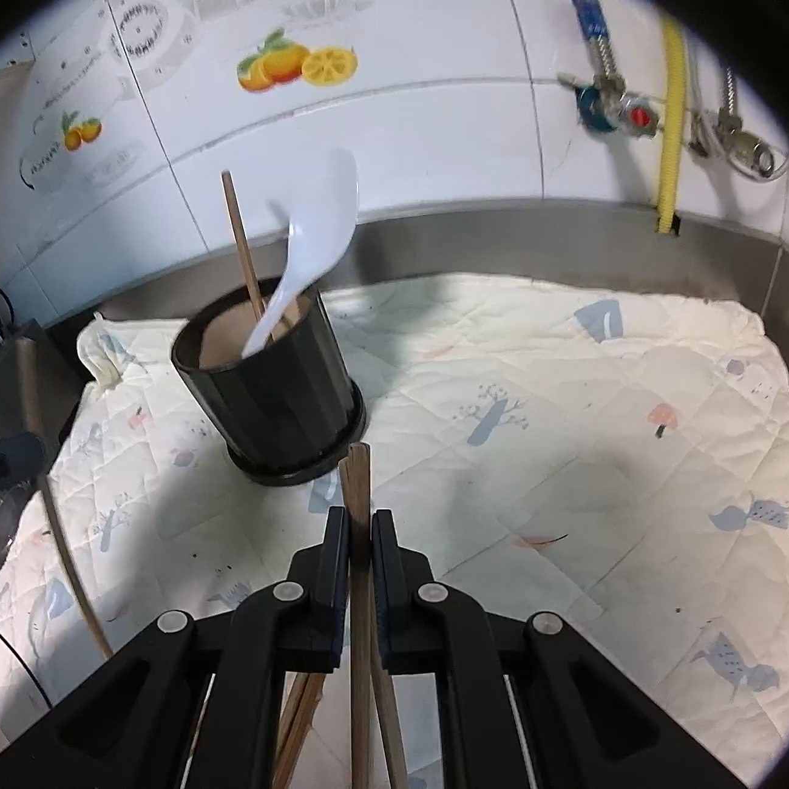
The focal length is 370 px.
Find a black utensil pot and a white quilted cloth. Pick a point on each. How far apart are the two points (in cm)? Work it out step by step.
Black utensil pot: at (286, 409), depth ≈ 21.8 cm
White quilted cloth: at (613, 461), depth ≈ 20.4 cm
Gap across the image ≈ 21.4 cm
Depth gap = 21.8 - 20.4 = 1.4 cm
Straight-line distance = √(gap across the image² + depth gap²) = √(21.4² + 1.4²) = 21.4 cm
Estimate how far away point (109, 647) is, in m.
0.186
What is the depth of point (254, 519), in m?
0.249
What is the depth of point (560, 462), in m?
0.217
